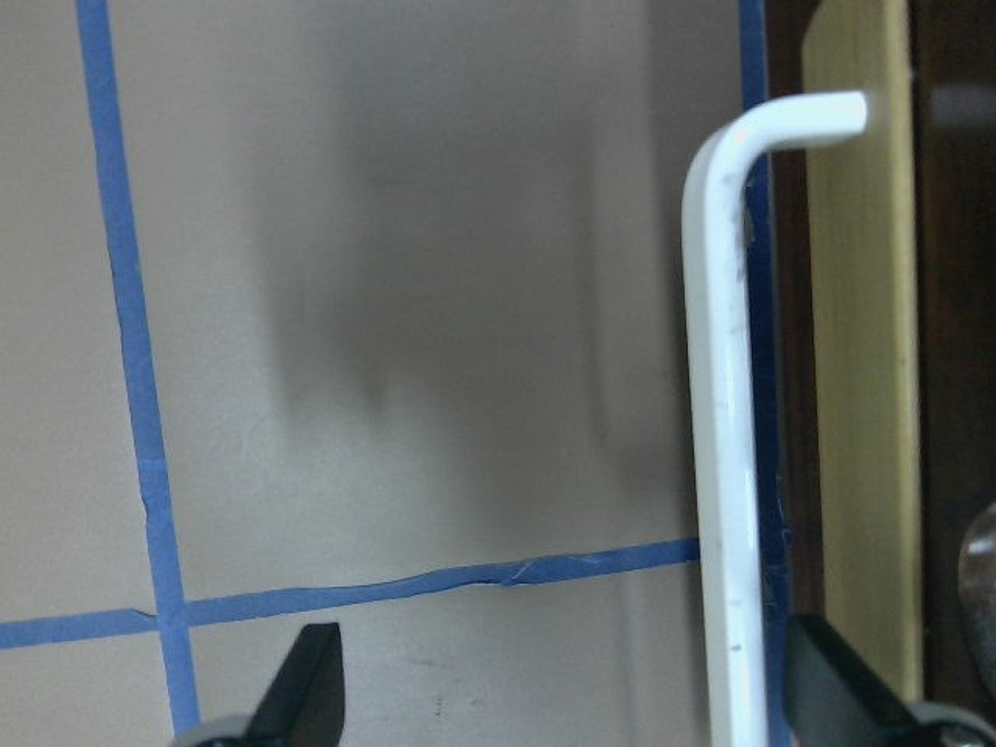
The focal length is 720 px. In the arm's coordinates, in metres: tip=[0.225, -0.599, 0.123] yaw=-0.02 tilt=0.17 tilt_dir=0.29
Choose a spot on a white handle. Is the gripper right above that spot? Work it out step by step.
White handle: pixel (806, 120)
Where the gripper would land: (483, 502)
Offset right in the picture ≈ 0.043 m
Offset up in the picture ≈ 0.105 m
Picture right, in the arm's axes = (cos(yaw), sin(yaw)) = (cos(-0.02), sin(-0.02)) = (1.000, -0.020)
Picture up, in the arm's axes = (-sin(yaw), cos(yaw)) = (0.020, 1.000)
Move = offset right × picture right + offset up × picture up = 0.043 × (1.000, -0.020) + 0.105 × (0.020, 1.000) = (0.045, 0.104) m
Target = tip + move = (0.225, -0.599) + (0.045, 0.104) = (0.270, -0.495) m
Length of the move = √(0.045² + 0.104²) = 0.113 m
Lined up (within 0.02 m)? 0.113 ≥ 0.02, so no
